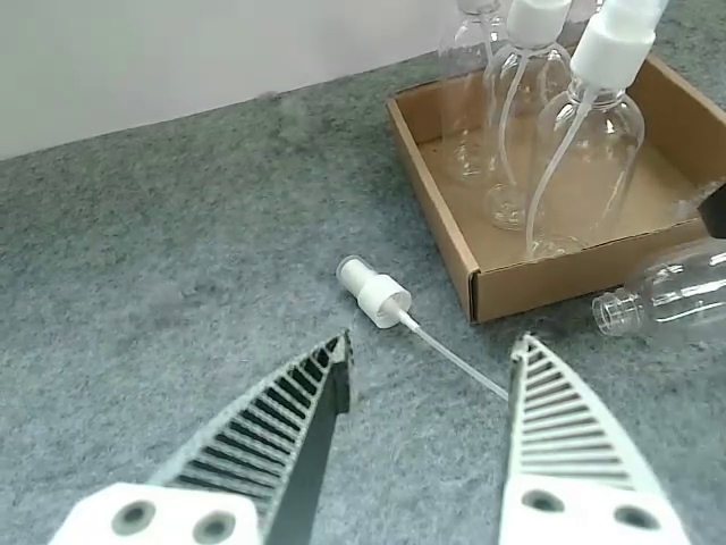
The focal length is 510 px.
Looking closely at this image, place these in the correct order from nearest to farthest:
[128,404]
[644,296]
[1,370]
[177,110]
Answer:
[644,296]
[128,404]
[1,370]
[177,110]

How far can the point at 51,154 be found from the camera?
425 millimetres

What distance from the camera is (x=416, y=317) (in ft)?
0.861

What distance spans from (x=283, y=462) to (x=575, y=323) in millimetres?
195

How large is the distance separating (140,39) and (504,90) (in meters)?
0.292

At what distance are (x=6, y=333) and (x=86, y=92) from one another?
20.6 centimetres

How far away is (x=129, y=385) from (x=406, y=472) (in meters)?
0.151

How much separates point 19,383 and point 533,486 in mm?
296

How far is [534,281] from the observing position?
0.232 m

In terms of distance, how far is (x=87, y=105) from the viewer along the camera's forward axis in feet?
1.361

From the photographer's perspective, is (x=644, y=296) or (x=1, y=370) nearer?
(x=644, y=296)

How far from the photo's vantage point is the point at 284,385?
0.106 m

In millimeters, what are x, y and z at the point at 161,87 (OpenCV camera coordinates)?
(-161, -148, 413)

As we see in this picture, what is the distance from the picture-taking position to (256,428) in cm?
9.3

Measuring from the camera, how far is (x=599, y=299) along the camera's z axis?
23.0 centimetres

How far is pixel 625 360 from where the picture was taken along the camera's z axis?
0.228 meters

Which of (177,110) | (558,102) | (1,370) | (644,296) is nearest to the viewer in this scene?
(558,102)

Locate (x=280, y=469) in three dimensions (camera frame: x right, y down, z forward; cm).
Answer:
(-1.4, 3.3, 8.5)

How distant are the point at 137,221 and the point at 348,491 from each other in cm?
23.7

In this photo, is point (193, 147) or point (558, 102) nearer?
point (558, 102)

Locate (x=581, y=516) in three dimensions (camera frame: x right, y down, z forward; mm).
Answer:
(31, 35, 73)

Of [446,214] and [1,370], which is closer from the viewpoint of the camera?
[446,214]

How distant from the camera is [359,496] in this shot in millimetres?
212
